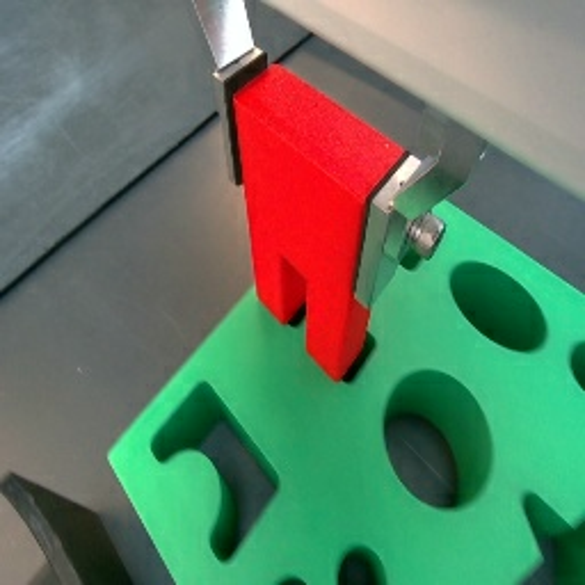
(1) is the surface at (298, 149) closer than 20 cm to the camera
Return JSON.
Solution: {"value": true}
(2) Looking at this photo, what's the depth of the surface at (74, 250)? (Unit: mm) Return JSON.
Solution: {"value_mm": 310}
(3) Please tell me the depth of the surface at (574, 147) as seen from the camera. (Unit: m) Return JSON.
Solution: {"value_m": 0.059}
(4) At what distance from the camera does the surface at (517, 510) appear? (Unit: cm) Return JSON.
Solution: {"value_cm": 15.8}
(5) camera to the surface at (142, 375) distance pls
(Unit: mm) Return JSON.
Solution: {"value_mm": 255}
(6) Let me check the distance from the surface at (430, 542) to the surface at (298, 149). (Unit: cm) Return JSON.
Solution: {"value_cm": 13.7}
